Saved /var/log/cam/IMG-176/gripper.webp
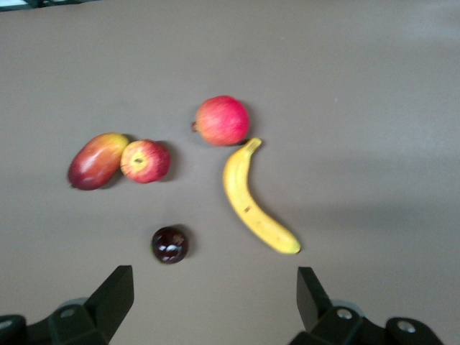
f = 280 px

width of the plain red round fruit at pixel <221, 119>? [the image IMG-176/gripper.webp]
7.9cm.
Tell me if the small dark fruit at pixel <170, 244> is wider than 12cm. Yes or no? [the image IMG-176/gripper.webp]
No.
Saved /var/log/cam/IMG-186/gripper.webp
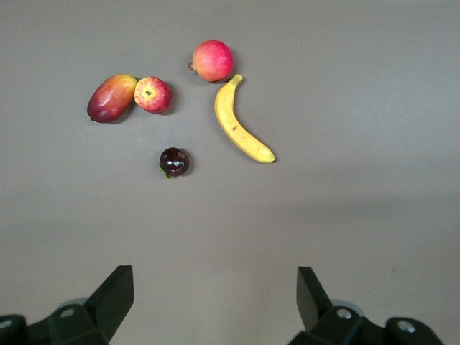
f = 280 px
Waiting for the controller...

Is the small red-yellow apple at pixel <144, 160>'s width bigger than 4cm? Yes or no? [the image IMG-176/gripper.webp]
Yes.
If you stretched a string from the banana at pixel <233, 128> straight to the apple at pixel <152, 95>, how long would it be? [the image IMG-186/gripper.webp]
16.8cm.
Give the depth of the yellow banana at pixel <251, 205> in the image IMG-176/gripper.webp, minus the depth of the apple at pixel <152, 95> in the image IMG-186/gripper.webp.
-10.6cm.
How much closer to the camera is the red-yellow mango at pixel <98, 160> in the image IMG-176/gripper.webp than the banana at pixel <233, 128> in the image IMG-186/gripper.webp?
12.1cm.
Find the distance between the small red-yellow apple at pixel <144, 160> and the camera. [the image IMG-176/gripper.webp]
41.5cm.
